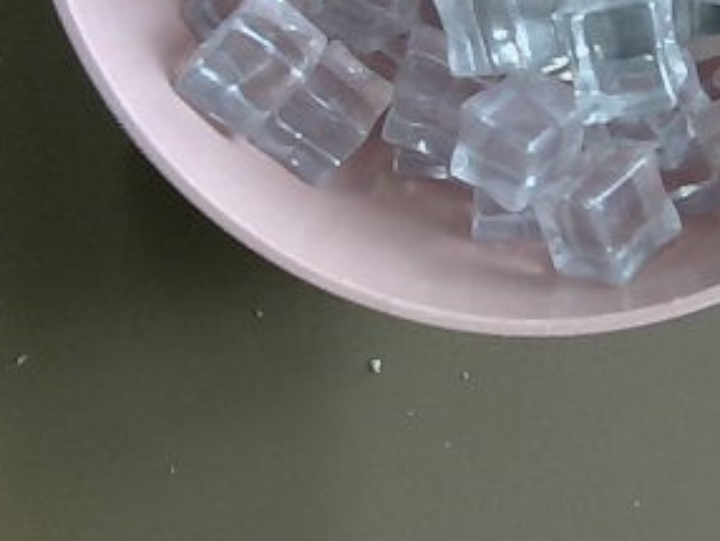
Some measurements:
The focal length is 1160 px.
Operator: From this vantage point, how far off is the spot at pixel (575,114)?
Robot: I'd estimate 24 cm.
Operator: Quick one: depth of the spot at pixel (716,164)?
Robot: Roughly 25 cm.
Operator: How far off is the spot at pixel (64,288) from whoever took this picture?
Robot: I'd say 34 cm.
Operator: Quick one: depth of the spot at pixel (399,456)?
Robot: Somewhere near 34 cm.
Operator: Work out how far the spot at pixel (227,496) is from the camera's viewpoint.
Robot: I'd estimate 35 cm.
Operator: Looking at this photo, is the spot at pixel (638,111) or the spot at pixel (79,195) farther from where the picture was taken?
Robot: The spot at pixel (79,195) sits farther back.
